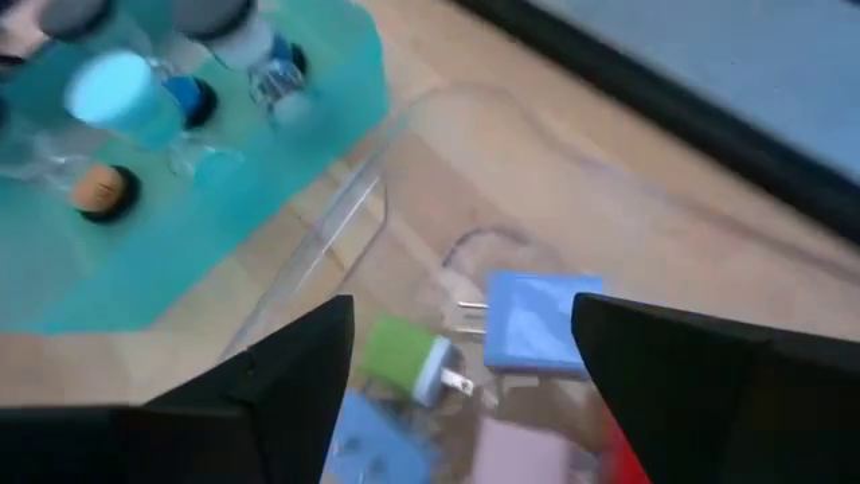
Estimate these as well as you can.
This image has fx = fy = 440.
Drawing a vertical line through the green charger block at (407,354), how many of the black round cap at (207,19) and the green charger block at (407,354) lie strictly to its left in the picture: none or one?
One
Tracing a straight line with your finger from the green charger block at (407,354) toward the black round cap at (207,19), do you move right or left?
Left
